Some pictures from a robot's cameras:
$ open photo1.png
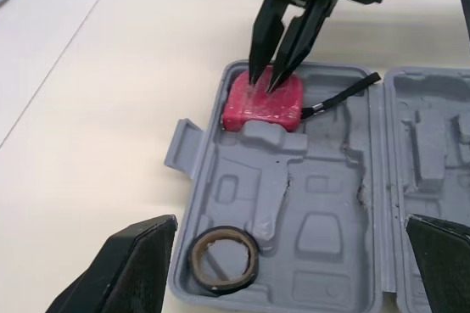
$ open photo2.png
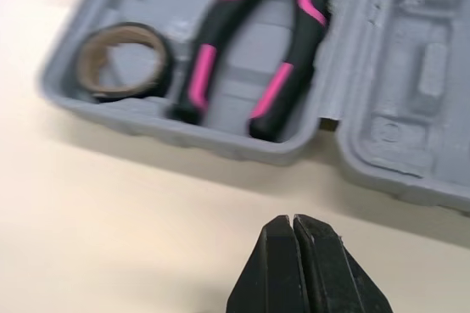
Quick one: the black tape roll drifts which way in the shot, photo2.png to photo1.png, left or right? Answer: right
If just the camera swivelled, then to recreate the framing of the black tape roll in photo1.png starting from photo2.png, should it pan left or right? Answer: left
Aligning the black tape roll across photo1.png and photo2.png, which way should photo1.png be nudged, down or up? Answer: up
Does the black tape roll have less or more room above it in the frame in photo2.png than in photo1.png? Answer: less
